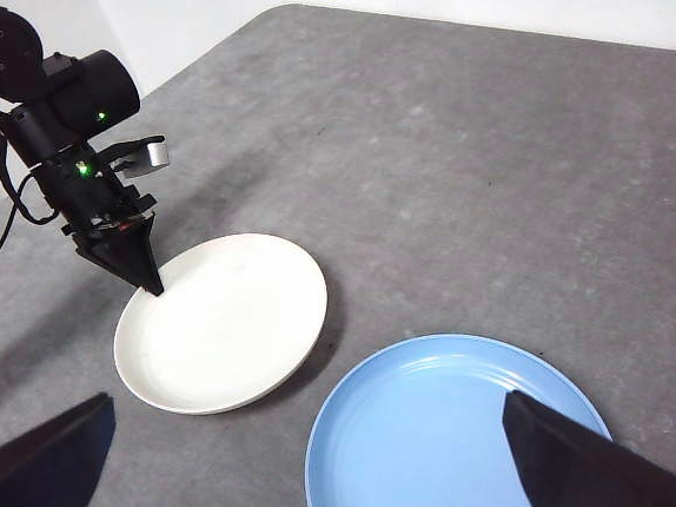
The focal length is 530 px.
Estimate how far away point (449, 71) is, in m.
0.679
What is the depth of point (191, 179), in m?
0.659
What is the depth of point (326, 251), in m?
0.528
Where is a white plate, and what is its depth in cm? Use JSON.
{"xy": [234, 323], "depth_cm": 48.8}
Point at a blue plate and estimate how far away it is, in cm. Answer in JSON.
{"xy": [412, 480], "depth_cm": 36.6}
